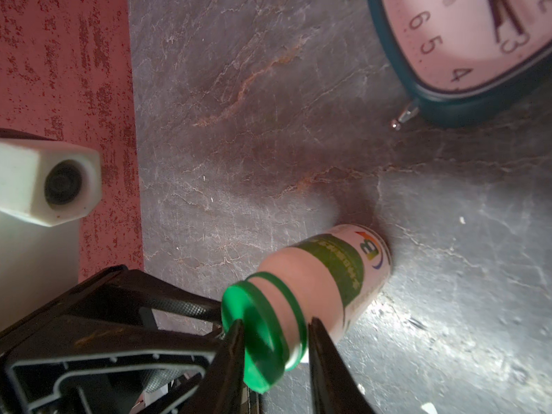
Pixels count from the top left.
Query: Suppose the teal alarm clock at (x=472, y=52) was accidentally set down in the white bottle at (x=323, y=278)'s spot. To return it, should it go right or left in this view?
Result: Right.
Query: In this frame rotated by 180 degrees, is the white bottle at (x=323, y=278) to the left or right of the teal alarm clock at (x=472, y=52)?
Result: Right.
